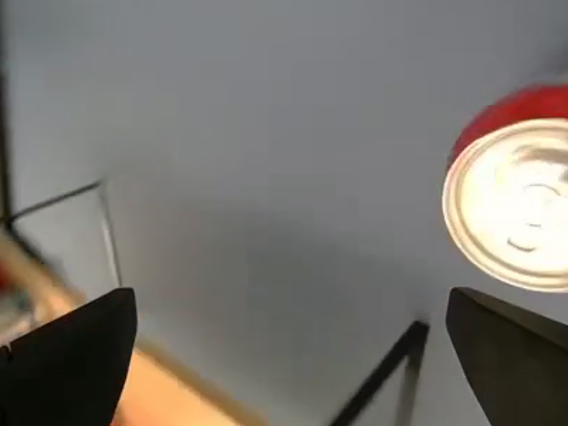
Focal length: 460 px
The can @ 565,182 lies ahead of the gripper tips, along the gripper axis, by 5.3 centimetres.
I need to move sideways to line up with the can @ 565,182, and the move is 9.6 centimetres right.
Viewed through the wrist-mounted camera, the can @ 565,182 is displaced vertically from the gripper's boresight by 1.8 centimetres up.
